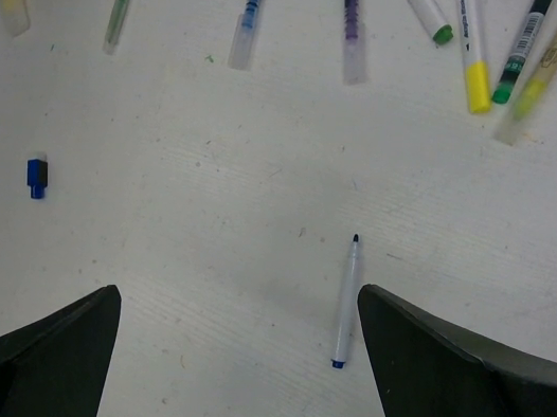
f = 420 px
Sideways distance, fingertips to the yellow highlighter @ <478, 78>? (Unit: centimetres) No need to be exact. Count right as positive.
15
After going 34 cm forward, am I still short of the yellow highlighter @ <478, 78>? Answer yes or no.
no
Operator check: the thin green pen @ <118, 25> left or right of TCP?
left
